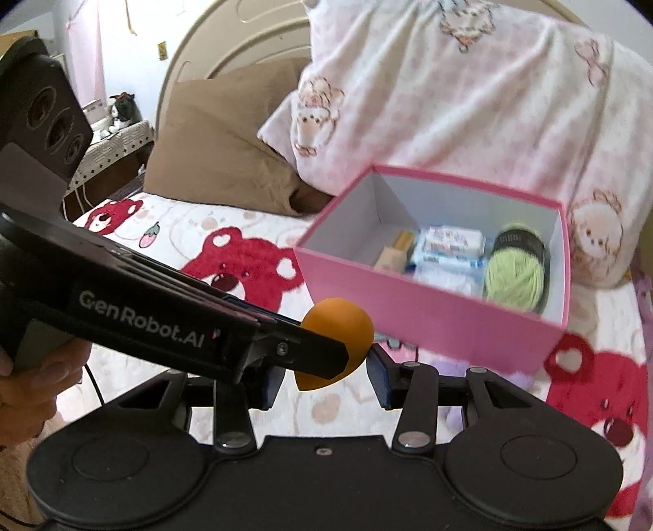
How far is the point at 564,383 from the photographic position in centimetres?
23.9

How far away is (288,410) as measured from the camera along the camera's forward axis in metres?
0.297

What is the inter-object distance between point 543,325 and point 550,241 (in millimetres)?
198

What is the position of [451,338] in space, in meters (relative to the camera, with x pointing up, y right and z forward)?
(-0.053, 0.126, 0.279)

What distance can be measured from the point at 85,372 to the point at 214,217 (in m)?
0.395

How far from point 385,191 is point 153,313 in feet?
1.386

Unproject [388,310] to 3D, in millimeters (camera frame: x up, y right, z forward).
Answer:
(-27, 66, 306)

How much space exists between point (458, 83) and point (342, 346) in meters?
0.397

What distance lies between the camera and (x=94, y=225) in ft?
2.239

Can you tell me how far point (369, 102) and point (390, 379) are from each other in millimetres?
415

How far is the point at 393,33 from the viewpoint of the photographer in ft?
1.035

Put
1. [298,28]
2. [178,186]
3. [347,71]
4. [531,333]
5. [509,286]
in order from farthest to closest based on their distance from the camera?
[178,186] → [298,28] → [347,71] → [509,286] → [531,333]

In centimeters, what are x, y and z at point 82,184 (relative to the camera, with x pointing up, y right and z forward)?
(45.8, -110.4, 101.7)

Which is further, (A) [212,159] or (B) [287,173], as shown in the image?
(A) [212,159]

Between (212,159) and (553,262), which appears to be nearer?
(553,262)

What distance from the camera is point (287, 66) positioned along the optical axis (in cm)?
48.9

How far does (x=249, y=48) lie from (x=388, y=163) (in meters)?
0.510

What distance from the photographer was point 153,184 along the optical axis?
0.732 metres

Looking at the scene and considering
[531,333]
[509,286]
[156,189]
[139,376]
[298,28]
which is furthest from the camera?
[156,189]

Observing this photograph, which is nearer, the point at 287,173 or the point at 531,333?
the point at 531,333

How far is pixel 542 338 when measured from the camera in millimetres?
207

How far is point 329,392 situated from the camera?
30.5 cm

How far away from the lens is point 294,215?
0.533m
